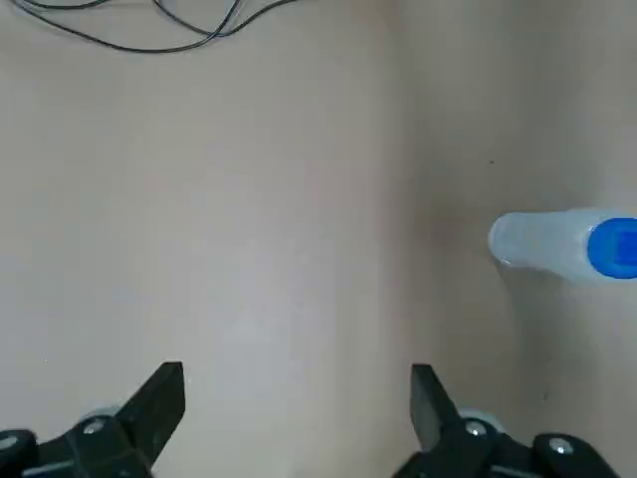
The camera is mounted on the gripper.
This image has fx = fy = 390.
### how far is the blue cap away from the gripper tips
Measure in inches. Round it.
around 15 inches

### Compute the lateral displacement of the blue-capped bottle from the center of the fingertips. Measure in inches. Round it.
right 11 inches

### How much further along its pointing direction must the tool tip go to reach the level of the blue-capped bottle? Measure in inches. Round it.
around 10 inches

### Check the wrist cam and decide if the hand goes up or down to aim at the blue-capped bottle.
up

